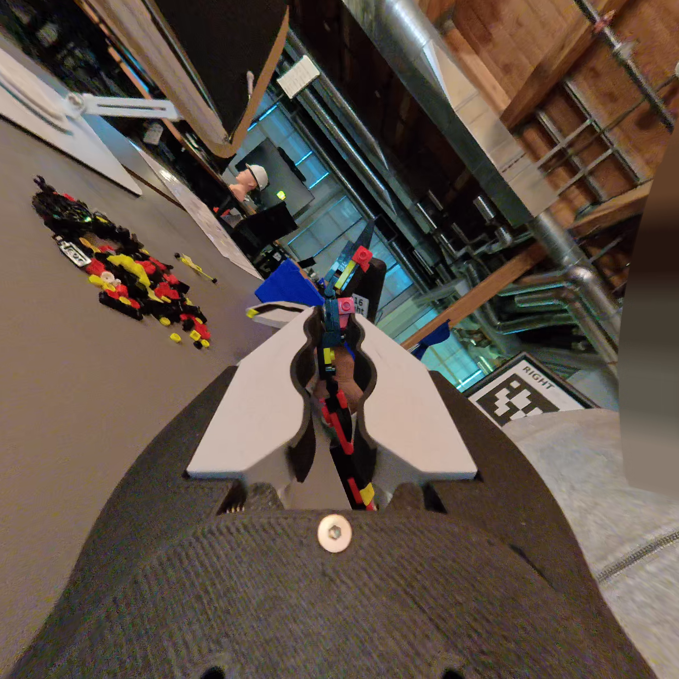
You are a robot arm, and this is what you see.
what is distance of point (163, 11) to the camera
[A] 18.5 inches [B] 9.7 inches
B
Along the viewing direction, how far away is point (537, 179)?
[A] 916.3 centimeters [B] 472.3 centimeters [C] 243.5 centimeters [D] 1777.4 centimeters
C
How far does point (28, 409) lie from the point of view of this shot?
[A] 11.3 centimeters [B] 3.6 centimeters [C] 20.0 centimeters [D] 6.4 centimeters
A
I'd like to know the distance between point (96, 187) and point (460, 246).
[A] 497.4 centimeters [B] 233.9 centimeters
A
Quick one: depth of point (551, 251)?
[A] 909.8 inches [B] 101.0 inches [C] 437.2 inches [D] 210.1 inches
B
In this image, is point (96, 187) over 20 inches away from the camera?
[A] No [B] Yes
A
